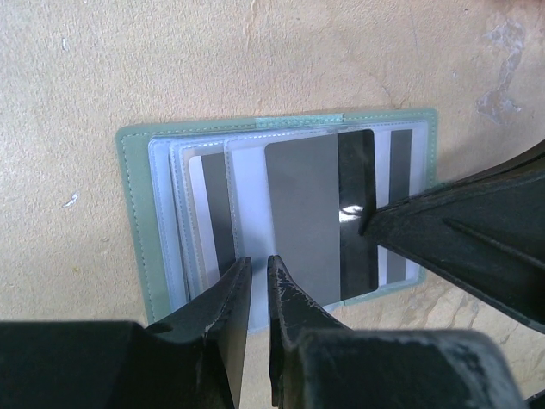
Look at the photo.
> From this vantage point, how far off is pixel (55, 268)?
13.8 centimeters
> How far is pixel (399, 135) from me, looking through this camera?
17.7 centimeters
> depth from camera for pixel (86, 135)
13.2 centimeters
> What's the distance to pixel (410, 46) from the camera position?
17.1 centimeters
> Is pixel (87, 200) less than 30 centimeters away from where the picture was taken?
yes
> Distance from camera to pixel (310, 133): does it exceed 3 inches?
yes
